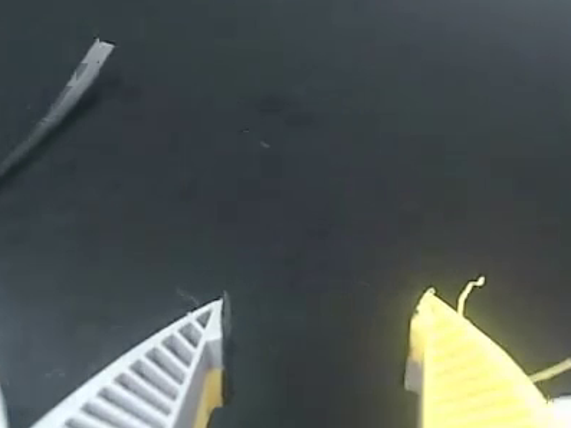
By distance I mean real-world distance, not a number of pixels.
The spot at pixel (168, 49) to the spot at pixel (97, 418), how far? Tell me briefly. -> It's about 9.5 in.
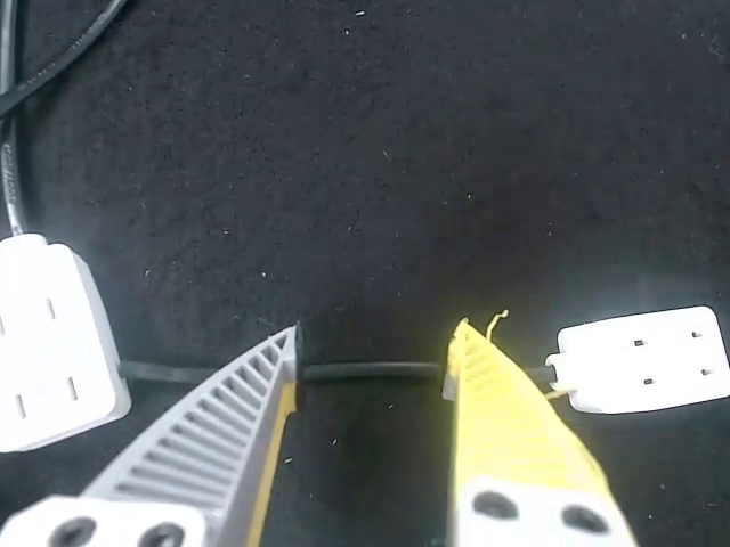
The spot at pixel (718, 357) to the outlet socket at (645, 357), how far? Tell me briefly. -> It's about 1.0 in.
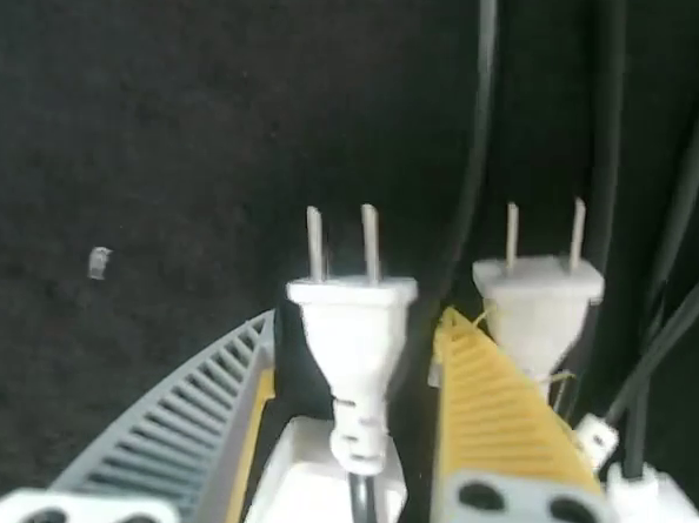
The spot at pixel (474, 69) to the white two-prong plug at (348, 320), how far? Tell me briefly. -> It's about 2.1 in.
